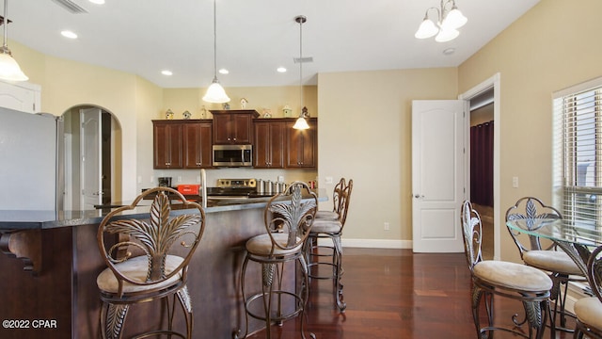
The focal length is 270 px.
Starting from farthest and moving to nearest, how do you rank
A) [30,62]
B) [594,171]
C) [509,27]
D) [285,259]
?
1. [30,62]
2. [509,27]
3. [594,171]
4. [285,259]

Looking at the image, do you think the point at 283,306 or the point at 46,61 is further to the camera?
the point at 46,61

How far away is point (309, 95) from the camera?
5.27 m

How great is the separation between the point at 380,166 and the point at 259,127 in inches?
90.7

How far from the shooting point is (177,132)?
5180 mm

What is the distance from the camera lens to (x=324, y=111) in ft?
14.9

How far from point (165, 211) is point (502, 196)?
12.0ft

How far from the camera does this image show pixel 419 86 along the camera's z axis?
439 centimetres

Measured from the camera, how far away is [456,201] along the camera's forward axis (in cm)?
412

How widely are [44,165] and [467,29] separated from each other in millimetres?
4616

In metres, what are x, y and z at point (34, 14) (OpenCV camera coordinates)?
(-2.90, -1.68, 2.93)

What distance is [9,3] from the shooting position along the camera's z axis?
2.73m

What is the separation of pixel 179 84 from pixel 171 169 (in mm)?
1700

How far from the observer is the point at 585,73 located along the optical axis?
221 cm

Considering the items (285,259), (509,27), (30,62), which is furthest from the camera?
(30,62)

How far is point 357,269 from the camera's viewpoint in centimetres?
344

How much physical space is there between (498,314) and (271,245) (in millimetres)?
2175

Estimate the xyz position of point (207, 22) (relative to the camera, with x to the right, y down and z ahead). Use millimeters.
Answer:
(-1063, -1671, 3061)

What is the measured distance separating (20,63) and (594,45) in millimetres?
6242

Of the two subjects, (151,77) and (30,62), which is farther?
(151,77)

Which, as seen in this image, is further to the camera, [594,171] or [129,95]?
[129,95]

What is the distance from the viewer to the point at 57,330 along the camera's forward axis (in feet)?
4.31

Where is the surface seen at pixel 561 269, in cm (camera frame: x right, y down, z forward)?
(179, 69, 185)
